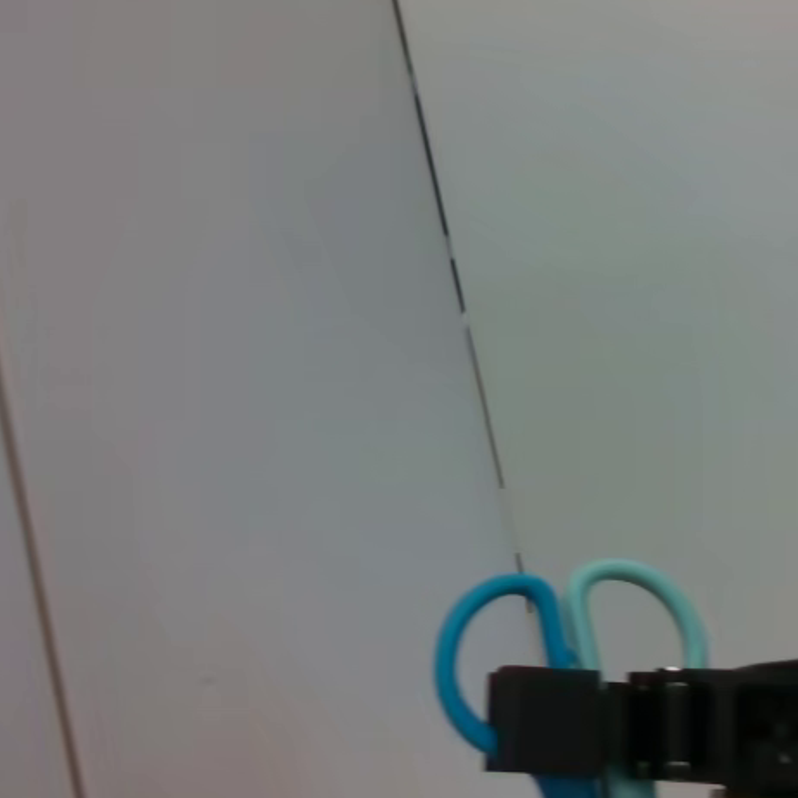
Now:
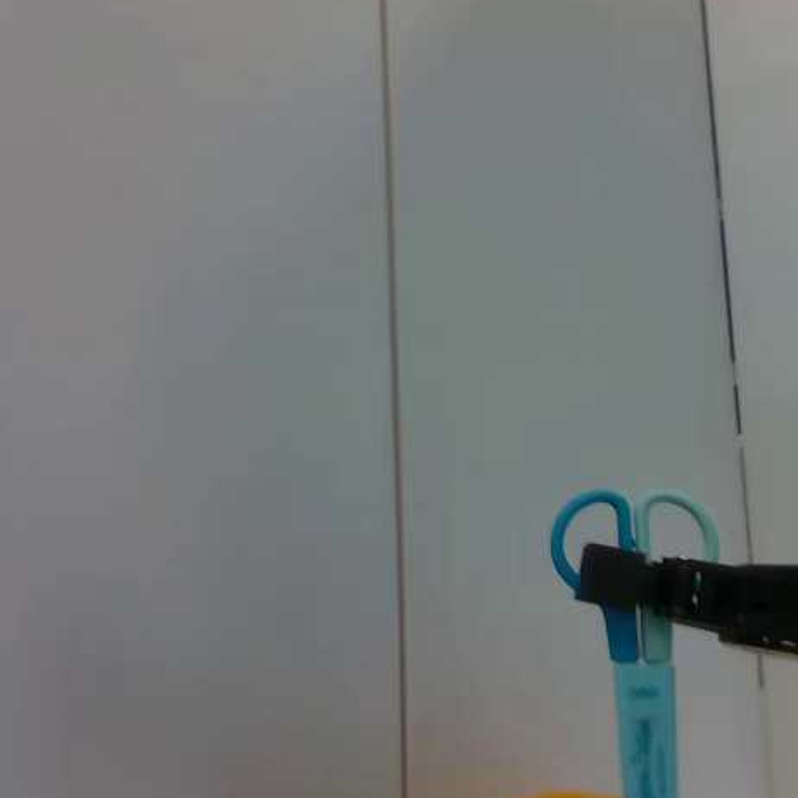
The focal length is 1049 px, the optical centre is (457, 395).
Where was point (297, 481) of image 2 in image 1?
out of view
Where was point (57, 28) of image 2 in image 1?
out of view
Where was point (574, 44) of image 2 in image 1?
out of view
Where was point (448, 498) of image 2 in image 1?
[133, 502]
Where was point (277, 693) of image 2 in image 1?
out of view
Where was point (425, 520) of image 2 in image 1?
[103, 542]
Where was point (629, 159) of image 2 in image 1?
[314, 14]
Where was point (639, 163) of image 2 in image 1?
[328, 18]
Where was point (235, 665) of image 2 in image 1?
out of view
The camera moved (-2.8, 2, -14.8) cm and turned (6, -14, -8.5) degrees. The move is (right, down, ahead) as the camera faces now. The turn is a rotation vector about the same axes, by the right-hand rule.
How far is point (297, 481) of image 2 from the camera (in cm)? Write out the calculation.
Match in image 1: out of view, so can't triangulate
Depth by eye ~ 52.1 cm
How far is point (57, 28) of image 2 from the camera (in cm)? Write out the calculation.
Match in image 1: out of view, so can't triangulate
Depth by eye ~ 45.7 cm
